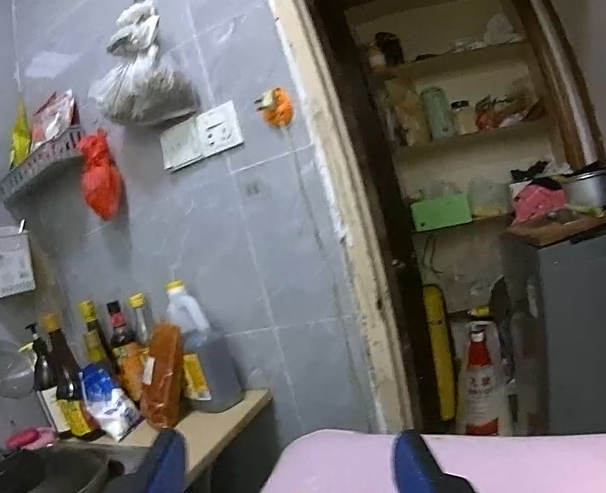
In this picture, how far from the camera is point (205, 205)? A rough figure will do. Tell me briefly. About 0.79 m from the camera.
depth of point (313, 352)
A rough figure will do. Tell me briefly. That's 0.76 m.
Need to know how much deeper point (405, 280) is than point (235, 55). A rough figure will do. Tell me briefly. Close to 0.77 m.
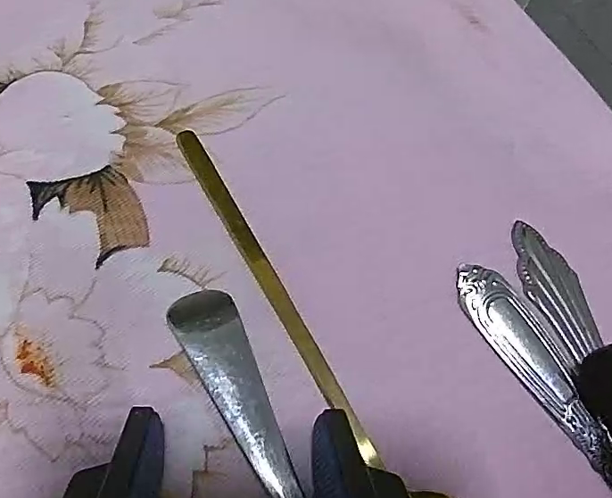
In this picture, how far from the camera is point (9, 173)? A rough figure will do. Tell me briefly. About 0.14 m from the camera.
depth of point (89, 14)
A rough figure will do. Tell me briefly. That's 0.19 m.
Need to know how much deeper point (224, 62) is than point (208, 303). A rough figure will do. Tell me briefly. Close to 0.05 m.
